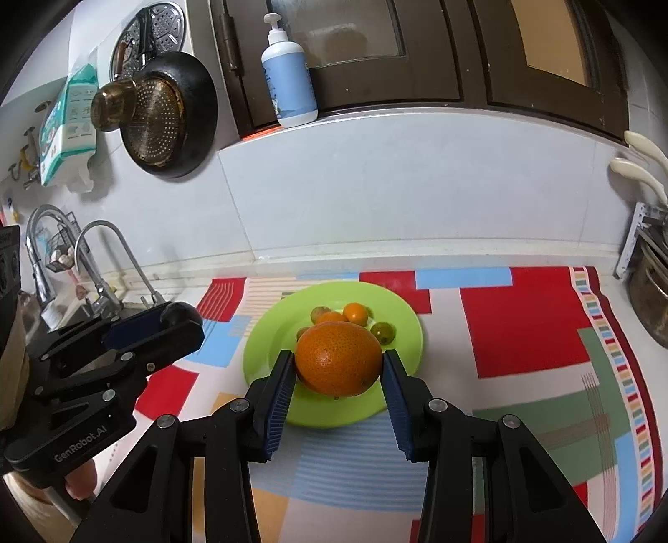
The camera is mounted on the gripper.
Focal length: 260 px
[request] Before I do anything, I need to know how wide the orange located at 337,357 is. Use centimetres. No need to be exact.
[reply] 4
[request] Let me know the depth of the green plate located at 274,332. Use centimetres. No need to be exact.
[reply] 33
